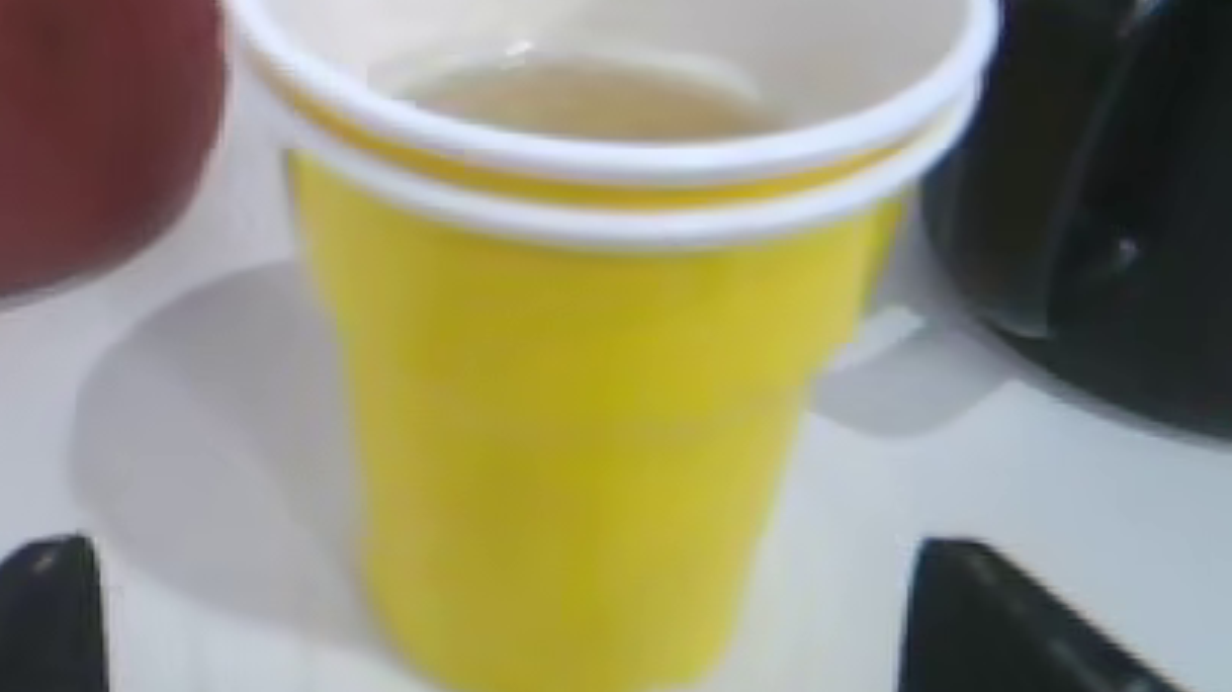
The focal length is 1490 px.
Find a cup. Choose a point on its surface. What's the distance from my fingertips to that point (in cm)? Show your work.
Where the fingertips would meet: at (498, 685), depth ≈ 12.0 cm
Cup: at (590, 326), depth ≈ 12.6 cm
Forward = object depth - fingertip depth = 12.6 - 12.0 = 0.6 cm
Right of the fingertips ≈ 0.8 cm
Down from the fingertips ≈ -2.8 cm
Total distance = √(forward² + right² + down²) = √(0.6² + 0.8² + (-2.8)²) = 3.0 cm
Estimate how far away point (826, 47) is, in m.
0.154
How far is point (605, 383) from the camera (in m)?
0.131
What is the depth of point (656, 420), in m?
0.136
